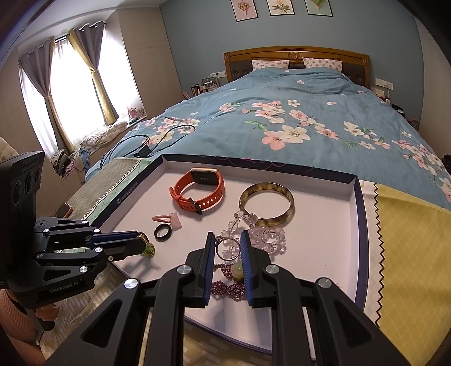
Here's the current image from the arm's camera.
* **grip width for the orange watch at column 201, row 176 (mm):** 65
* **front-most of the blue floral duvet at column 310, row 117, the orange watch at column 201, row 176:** orange watch
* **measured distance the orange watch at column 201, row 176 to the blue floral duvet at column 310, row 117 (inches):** 22.9
